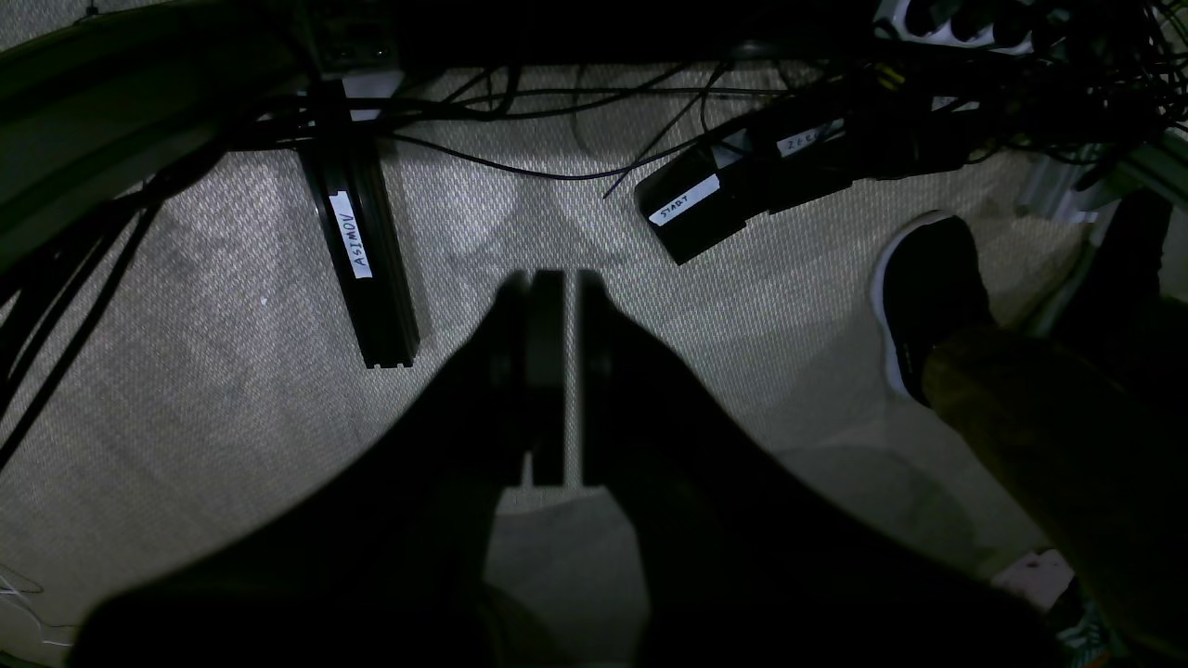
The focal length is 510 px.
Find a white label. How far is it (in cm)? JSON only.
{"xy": [340, 200], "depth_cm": 50.5}
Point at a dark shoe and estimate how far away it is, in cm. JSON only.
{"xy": [930, 298], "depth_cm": 61.0}
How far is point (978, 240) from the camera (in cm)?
63.3
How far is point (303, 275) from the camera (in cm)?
55.2
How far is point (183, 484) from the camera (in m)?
0.703
